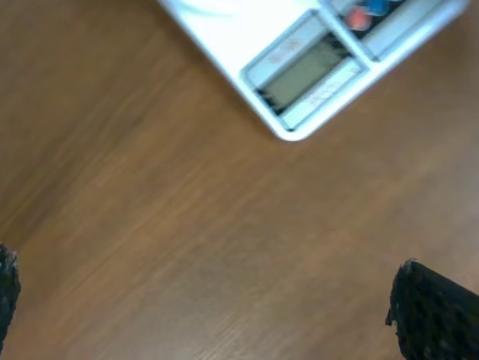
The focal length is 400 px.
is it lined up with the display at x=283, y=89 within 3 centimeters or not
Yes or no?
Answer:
No
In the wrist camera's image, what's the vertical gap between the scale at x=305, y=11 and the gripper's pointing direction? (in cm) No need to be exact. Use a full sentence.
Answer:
From the hand camera's perspective, the scale at x=305, y=11 is offset from the gripper centerline by 3 centimeters up.
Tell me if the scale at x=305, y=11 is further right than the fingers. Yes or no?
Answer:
Yes
